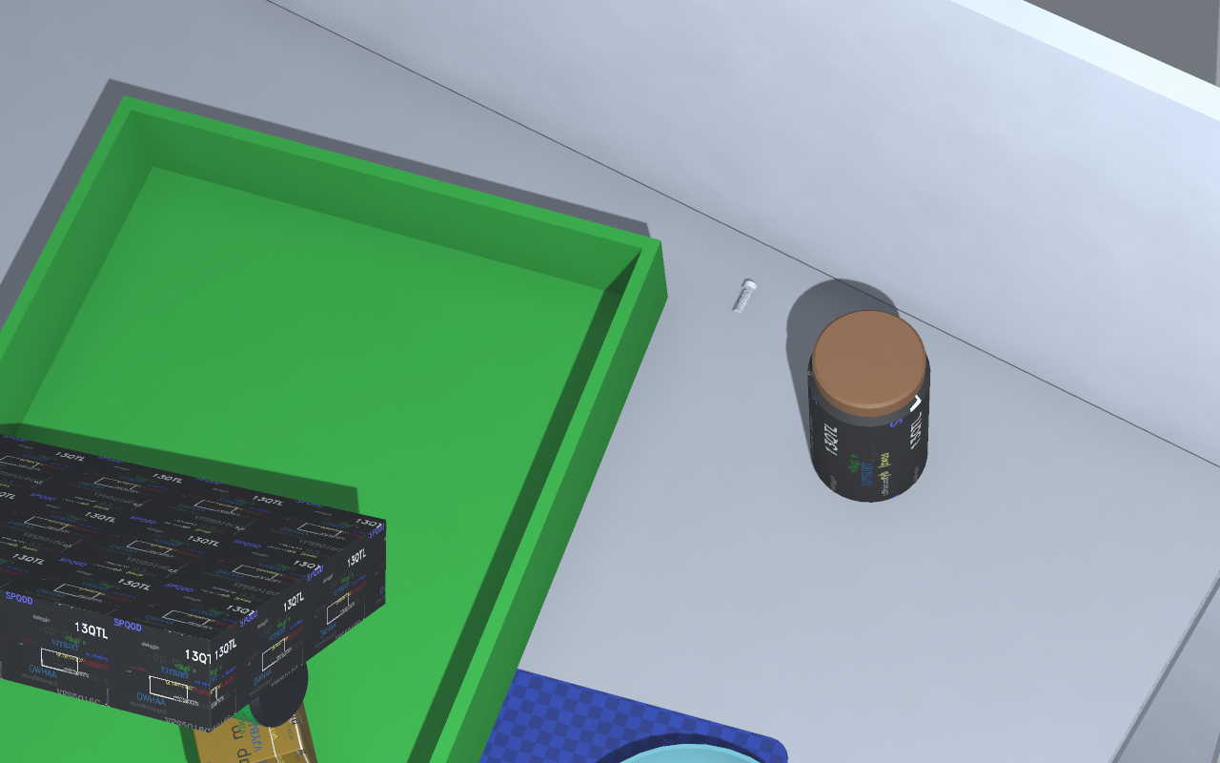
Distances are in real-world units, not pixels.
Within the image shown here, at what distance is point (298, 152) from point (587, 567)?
1.165 feet

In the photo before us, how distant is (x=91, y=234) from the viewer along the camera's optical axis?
202.5cm

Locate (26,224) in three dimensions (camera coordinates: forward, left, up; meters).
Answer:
(2.084, 0.418, 0.112)

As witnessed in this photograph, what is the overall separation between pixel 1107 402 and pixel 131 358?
26.32 inches

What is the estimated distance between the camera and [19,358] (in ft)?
6.460

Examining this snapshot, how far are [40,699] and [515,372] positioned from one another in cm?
38.4

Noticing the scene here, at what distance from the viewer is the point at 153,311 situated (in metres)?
2.036

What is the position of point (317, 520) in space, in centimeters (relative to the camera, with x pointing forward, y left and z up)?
(178.7, 17.9, -8.5)

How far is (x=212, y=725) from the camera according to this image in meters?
1.638

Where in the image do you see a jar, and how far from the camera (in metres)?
(868, 405), 1.810 metres

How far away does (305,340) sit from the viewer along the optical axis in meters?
2.014

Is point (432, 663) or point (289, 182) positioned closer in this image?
point (432, 663)

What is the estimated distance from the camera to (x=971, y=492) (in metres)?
1.922

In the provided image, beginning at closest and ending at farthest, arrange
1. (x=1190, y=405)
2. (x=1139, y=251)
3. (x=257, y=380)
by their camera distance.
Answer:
1. (x=1139, y=251)
2. (x=1190, y=405)
3. (x=257, y=380)

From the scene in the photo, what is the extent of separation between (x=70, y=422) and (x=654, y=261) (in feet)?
1.371

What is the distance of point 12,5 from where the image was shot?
2181 mm

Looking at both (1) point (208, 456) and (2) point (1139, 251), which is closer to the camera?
(2) point (1139, 251)

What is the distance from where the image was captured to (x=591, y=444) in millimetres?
1914
